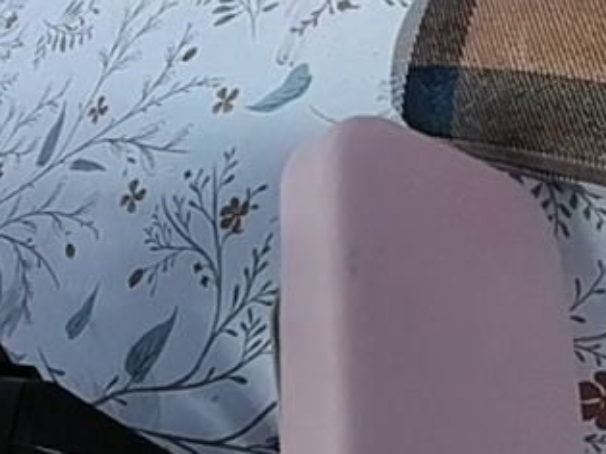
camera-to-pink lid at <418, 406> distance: 9.8 centimeters
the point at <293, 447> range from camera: 9.1 centimeters
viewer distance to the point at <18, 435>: 14.9 centimeters
